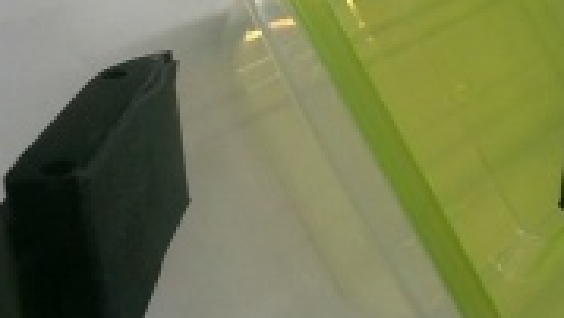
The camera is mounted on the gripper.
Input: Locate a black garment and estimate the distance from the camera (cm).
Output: I can't spot any black garment.
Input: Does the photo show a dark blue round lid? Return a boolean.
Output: False
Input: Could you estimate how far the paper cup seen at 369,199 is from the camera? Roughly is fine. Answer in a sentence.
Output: This photo doesn't show any paper cup.
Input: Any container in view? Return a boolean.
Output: True
